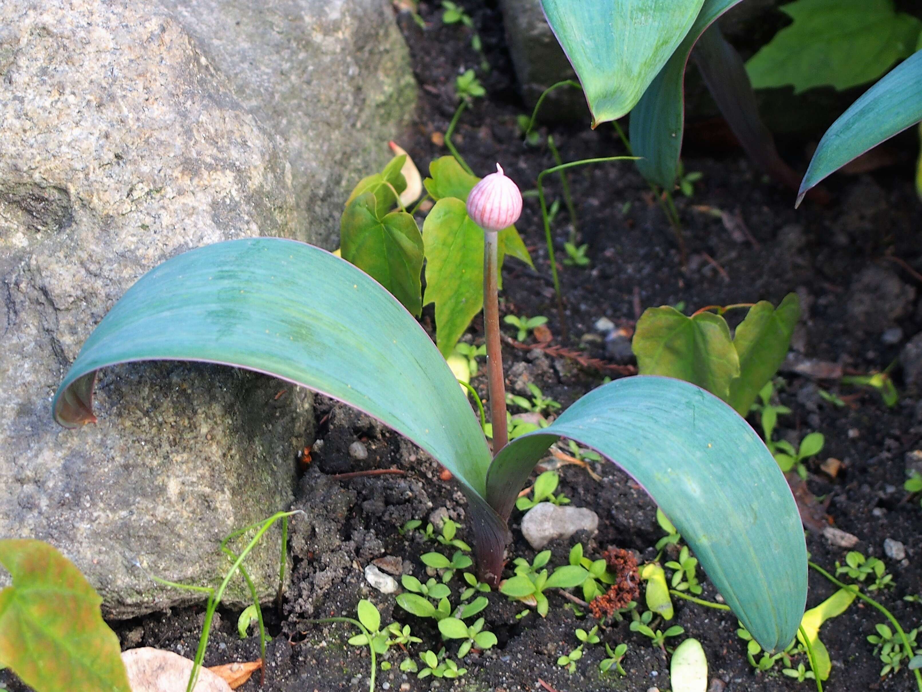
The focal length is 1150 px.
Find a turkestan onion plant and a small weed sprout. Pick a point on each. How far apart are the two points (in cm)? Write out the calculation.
Turkestan onion plant: at (434, 412), depth: about 37.2 cm
Small weed sprout: at (468, 635), depth: about 40.7 cm
Offset in the image plane: about 8.1 cm
Depth offset = 40.7 - 37.2 = 3.5 cm
Distance = sqrt(offset in the image plane^2 + depth offset^2) = sqrt(8.1^2 + 3.5^2) = 8.8 cm
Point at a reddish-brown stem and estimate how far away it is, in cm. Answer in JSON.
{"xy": [494, 340], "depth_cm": 39.4}
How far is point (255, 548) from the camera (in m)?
0.41
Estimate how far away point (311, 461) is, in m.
0.45
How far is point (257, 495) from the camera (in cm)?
41.8
